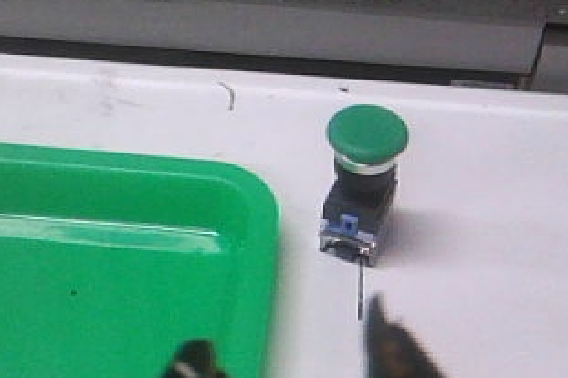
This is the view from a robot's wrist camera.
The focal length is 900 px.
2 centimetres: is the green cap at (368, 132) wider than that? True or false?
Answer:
True.
